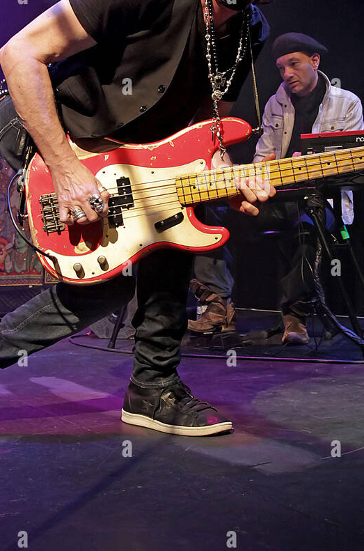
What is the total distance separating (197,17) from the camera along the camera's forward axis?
2.30 m

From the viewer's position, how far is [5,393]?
325cm

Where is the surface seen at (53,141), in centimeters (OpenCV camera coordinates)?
(-40, -41, 218)

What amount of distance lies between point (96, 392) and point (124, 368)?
586mm

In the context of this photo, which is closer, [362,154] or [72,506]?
[72,506]

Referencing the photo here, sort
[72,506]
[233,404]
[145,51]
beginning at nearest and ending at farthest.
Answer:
[72,506] → [145,51] → [233,404]

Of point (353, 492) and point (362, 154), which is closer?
point (353, 492)

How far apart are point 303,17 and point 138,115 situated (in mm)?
4984

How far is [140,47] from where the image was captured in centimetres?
229

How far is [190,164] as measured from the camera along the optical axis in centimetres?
240

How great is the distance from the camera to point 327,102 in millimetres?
5525

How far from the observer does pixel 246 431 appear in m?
2.51

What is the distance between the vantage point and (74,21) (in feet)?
6.83

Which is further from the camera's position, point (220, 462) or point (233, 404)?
point (233, 404)

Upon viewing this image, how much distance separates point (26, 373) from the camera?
3.74m

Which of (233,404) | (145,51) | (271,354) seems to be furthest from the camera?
(271,354)

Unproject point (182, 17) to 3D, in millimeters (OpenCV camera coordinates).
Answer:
(0, -852, 2277)

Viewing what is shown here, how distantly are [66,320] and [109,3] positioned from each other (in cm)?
105

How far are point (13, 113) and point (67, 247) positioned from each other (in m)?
0.49

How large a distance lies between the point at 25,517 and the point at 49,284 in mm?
4864

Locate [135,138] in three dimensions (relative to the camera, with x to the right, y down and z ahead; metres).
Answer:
(-0.16, -0.48, 2.46)

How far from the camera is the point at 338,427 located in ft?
8.29

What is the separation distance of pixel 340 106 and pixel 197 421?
3718 mm
